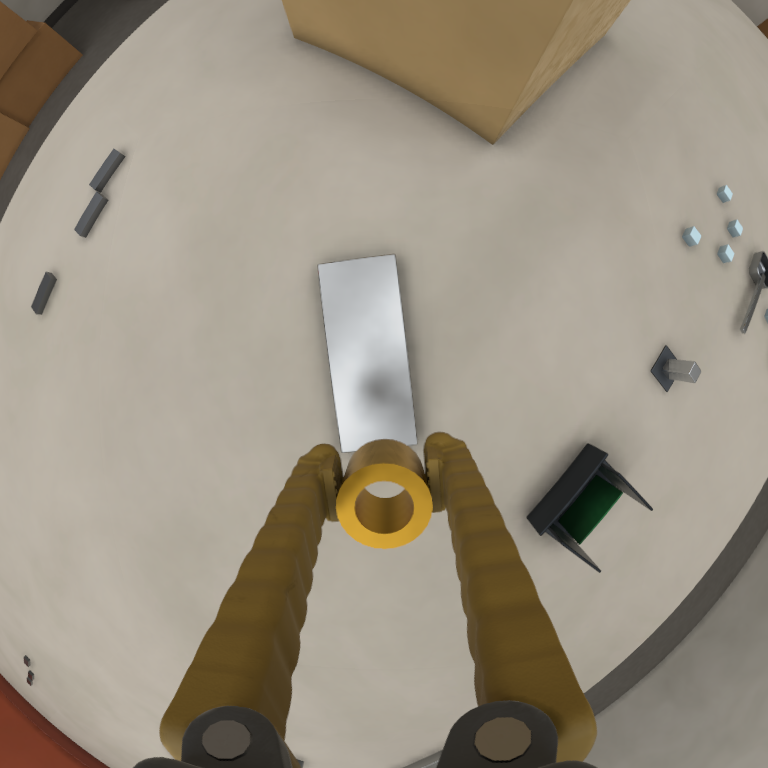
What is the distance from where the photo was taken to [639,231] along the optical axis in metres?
0.395

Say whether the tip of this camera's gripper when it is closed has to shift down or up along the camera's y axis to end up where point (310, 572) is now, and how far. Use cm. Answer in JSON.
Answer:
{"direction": "down", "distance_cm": 1.9}

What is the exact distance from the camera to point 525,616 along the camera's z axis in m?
0.068

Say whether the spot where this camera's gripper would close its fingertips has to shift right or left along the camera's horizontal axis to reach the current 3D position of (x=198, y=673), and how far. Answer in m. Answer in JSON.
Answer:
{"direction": "left", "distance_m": 0.040}

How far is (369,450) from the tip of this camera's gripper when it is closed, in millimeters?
23

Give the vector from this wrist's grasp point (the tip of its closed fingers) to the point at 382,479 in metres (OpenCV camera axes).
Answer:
(-0.001, -0.006, -0.042)

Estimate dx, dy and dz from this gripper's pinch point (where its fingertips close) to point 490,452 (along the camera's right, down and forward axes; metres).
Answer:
(0.132, 0.029, 0.205)

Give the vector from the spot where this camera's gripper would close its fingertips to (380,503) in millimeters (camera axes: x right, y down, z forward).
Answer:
(-2, 22, 1)

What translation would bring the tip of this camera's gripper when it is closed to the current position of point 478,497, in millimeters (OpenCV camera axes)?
(39, -10, -88)

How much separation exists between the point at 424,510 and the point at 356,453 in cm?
6.0

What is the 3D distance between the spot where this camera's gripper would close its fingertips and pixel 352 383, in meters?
0.191

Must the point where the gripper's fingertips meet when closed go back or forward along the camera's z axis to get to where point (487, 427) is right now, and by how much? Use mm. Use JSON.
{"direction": "forward", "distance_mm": 201}

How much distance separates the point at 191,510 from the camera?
1.467ft

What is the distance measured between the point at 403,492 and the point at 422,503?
0.159 ft

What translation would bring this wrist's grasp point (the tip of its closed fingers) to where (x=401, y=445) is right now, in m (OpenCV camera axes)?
(0.011, -0.017, -0.002)

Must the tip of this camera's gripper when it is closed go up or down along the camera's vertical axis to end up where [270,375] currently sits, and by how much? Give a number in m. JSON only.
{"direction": "up", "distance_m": 0.066}

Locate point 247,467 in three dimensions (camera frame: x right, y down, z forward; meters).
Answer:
(-0.176, 0.108, 0.438)

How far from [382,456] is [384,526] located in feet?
0.138

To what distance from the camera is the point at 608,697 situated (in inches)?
59.33

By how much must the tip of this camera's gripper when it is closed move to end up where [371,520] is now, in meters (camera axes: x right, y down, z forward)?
(-0.007, 0.024, -0.027)
